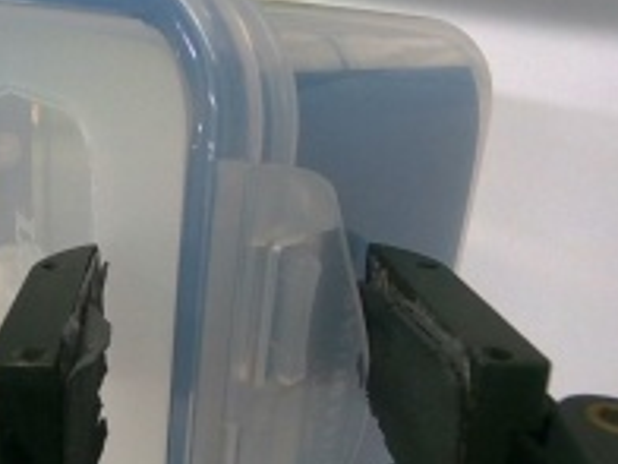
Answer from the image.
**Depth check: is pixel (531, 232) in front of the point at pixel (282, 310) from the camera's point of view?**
Nope.

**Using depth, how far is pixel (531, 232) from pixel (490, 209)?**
About 1.5 cm.

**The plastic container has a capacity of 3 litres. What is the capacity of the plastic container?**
The plastic container holds 3 litres.

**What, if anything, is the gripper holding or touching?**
Possibly the container's clear flap; contact is unclear

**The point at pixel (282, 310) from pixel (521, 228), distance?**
About 13.3 cm.

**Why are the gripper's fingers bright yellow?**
They aren't yellow; the gripper's fingers are black or dark grey.

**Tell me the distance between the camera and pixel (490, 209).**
About 22.5 cm.

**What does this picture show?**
A close-up of a clear plastic container with a blue-edged lid and a clear side flap, seen between two dark gripper fingers against a white background.

